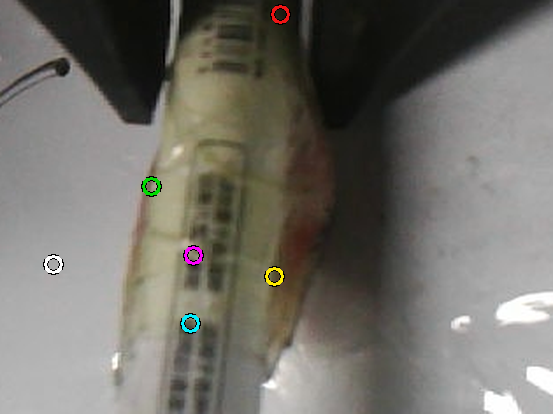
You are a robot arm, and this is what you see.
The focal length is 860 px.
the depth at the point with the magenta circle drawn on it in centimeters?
8 cm
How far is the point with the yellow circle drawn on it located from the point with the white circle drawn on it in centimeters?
6 cm
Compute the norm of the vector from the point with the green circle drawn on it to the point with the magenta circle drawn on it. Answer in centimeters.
1 cm
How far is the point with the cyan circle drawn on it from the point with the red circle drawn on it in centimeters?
3 cm
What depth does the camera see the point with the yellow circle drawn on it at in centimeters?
8 cm
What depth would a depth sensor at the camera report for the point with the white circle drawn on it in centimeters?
14 cm
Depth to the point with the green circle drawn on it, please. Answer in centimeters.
9 cm
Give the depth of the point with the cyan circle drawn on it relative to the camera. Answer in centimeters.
8 cm
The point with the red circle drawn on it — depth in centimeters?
9 cm
